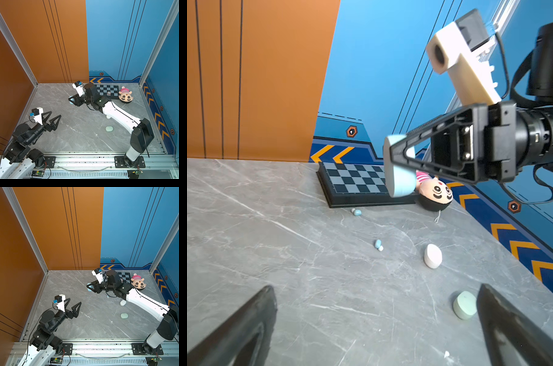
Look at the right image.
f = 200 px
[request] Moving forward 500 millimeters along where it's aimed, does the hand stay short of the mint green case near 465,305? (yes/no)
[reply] no
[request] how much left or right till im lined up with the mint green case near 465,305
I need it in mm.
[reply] right 188 millimeters
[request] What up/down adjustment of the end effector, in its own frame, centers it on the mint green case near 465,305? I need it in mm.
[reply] down 323 millimeters
